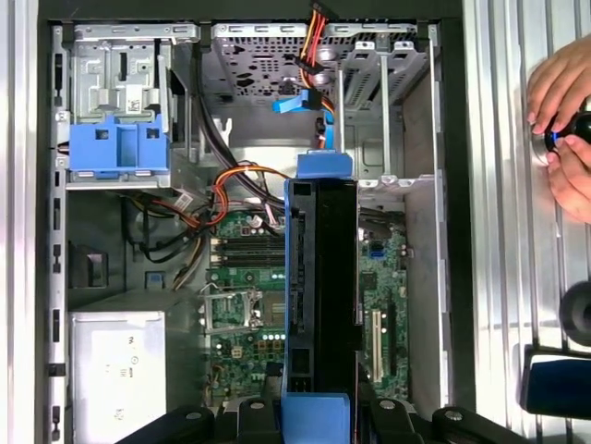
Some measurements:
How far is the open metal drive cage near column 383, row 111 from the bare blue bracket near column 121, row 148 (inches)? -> 9 inches.
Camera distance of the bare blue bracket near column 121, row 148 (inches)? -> 12 inches.
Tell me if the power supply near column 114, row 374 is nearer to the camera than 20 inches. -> Yes.
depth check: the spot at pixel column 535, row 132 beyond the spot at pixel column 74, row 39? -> Yes.
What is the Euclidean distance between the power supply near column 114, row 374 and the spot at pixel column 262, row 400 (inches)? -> 10 inches.
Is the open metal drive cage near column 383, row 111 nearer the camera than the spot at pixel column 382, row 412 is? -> No.
